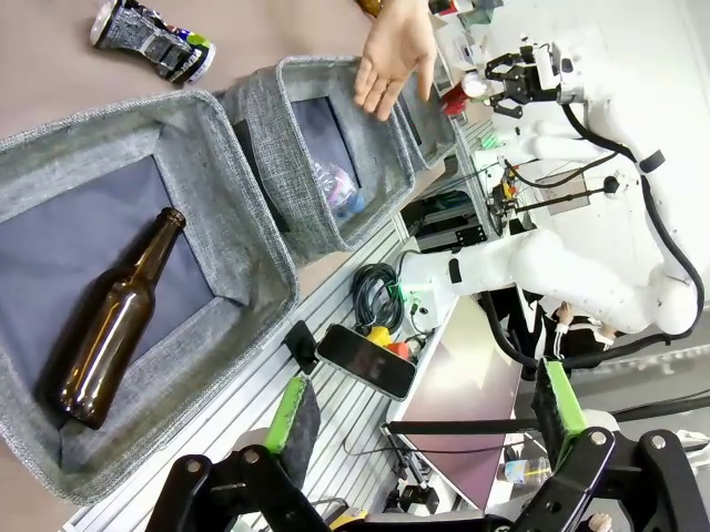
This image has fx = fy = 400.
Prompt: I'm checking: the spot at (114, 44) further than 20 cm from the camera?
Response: Yep

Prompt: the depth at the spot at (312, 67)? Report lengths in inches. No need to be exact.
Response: 18 in from the camera.

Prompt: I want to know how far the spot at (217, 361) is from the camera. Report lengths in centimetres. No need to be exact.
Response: Depth: 33 cm.

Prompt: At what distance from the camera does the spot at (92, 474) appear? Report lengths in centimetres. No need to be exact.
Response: It's about 21 cm away.

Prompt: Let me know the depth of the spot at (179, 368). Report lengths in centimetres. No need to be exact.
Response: The depth is 33 cm.

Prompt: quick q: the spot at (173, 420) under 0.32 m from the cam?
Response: Yep

